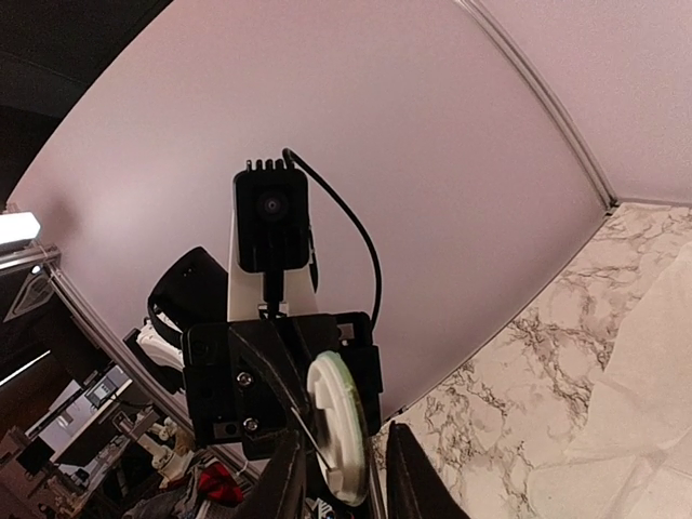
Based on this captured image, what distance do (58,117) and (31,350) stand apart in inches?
120.06

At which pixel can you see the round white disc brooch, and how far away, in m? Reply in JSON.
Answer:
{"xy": [335, 431], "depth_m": 0.085}

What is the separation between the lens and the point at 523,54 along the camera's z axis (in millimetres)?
622

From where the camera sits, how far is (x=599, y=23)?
39.7cm

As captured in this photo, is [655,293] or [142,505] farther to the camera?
[142,505]

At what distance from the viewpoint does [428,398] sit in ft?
2.115

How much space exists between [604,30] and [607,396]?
20.69 inches

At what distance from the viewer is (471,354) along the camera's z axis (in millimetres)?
680

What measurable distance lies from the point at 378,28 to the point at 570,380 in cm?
68.6

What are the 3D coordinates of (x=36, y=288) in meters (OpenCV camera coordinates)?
(-0.714, 0.075, 0.683)

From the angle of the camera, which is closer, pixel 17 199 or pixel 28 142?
pixel 17 199

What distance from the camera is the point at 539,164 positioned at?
68.0 centimetres

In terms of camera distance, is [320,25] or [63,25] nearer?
[320,25]

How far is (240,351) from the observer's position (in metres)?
0.156

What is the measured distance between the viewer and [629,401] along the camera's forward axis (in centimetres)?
30.6

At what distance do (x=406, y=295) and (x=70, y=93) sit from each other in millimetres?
2860

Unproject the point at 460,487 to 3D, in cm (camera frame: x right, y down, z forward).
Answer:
(16.5, 30.9, 41.7)

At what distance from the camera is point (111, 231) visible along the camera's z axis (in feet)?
2.171
